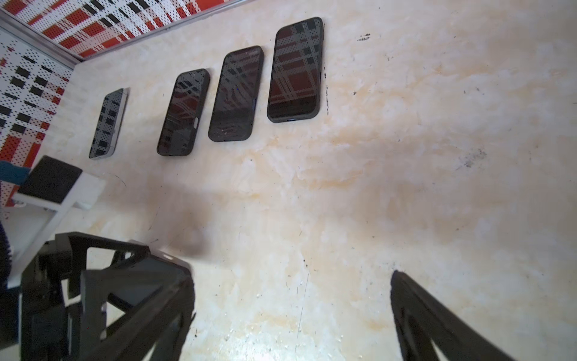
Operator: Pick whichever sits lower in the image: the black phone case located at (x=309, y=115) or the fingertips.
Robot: the fingertips
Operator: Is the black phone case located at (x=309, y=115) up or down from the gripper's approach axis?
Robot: up
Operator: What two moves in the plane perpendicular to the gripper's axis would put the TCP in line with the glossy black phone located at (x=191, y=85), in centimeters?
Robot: left: 17.4, up: 6.1
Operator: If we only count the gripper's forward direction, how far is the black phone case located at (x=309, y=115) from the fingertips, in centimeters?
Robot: 20.2
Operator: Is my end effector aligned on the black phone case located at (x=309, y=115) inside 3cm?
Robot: no
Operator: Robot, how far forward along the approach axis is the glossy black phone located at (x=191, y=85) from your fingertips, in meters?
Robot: 0.326
